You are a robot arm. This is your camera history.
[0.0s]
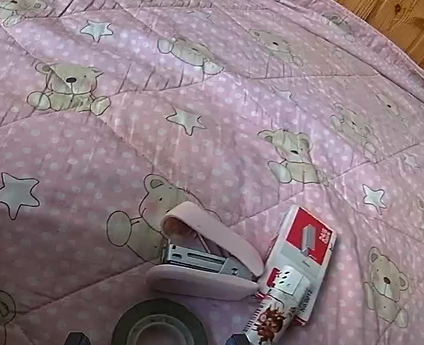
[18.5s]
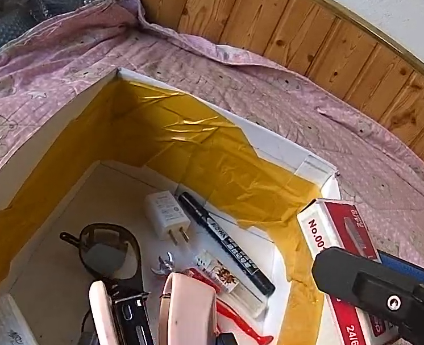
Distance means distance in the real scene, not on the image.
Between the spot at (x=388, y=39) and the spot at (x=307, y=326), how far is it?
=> Around 23.5 inches.
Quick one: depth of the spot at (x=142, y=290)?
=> The camera is 10.3 inches from the spot at (x=142, y=290).
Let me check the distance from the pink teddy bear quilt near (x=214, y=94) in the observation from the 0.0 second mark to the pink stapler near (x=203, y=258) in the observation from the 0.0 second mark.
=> I get 6.1 inches.
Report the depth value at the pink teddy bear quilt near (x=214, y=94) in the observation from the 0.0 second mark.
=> It's roughly 11.2 inches from the lens.
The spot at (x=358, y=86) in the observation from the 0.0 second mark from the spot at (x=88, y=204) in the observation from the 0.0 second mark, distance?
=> Roughly 14.9 inches.
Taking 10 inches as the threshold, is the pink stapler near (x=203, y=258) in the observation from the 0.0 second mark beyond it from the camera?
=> no
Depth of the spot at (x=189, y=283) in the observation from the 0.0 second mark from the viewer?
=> The depth is 6.5 inches.
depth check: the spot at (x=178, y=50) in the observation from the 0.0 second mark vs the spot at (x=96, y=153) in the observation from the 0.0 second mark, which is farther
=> The spot at (x=178, y=50) in the observation from the 0.0 second mark is deeper.
